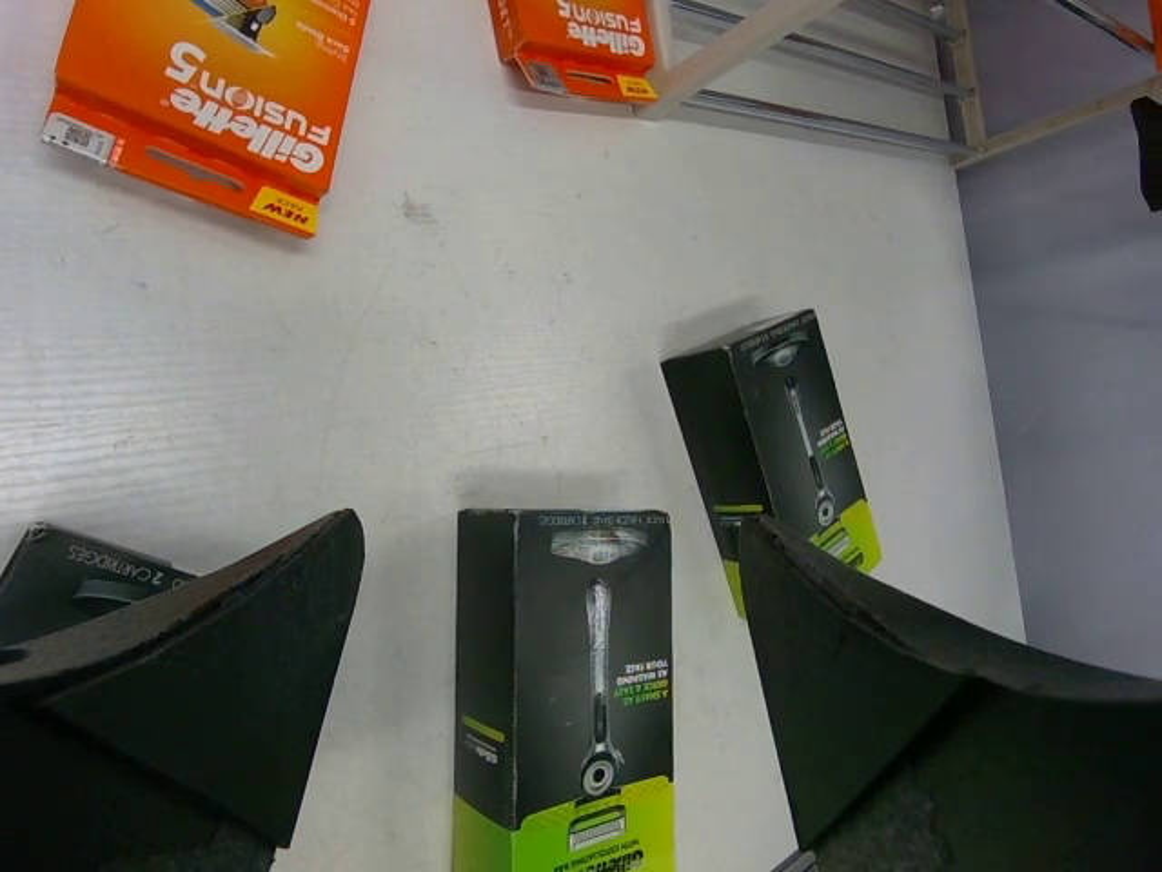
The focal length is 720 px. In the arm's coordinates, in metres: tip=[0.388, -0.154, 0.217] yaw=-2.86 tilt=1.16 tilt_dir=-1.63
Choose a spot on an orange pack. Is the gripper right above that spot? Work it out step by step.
Orange pack: pixel (207, 99)
Where the gripper would land: (287, 536)
Offset right in the picture ≈ -0.052 m
Offset up in the picture ≈ 0.170 m
Picture right, in the arm's axes = (cos(yaw), sin(yaw)) = (cos(-2.86), sin(-2.86)) = (-0.961, -0.278)
Picture up, in the arm's axes = (-sin(yaw), cos(yaw)) = (0.278, -0.961)
Move = offset right × picture right + offset up × picture up = -0.052 × (-0.961, -0.278) + 0.170 × (0.278, -0.961) = (0.097, -0.149) m
Target = tip + move = (0.388, -0.154) + (0.097, -0.149) = (0.485, -0.303) m
Distance to move = √(0.097² + (-0.149)²) = 0.178 m
Lined up (within 0.02 m)? 0.178 ≥ 0.02, so no
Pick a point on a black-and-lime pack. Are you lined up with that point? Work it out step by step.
Black-and-lime pack: pixel (563, 600)
Where the gripper would land: (287, 536)
Offset right in the picture ≈ 0.110 m
Offset up in the picture ≈ -0.027 m
Picture right, in the arm's axes = (cos(yaw), sin(yaw)) = (cos(-2.86), sin(-2.86)) = (-0.961, -0.278)
Picture up, in the arm's axes = (-sin(yaw), cos(yaw)) = (0.278, -0.961)
Move = offset right × picture right + offset up × picture up = 0.110 × (-0.961, -0.278) + (-0.027) × (0.278, -0.961) = (-0.113, -0.005) m
Target = tip + move = (0.388, -0.154) + (-0.113, -0.005) = (0.275, -0.159) m
Distance to move = √((-0.113)² + (-0.005)²) = 0.113 m
Lined up (within 0.02 m)? 0.113 ≥ 0.02, so no
